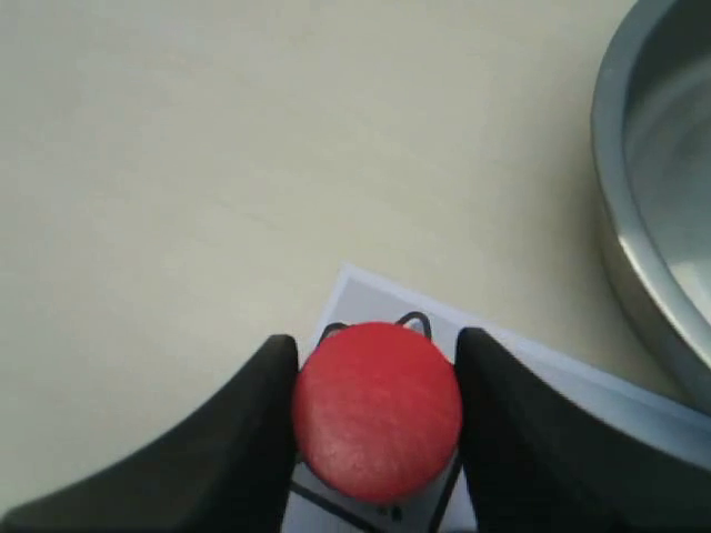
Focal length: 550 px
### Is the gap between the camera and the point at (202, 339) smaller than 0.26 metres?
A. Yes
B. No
A

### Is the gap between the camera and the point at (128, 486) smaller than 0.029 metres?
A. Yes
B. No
B

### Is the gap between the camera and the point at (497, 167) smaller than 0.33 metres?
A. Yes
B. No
A

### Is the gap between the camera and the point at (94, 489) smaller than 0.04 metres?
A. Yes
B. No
B

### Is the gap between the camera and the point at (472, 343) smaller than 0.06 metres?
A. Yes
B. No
B

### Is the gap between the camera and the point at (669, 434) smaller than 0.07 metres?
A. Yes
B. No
B

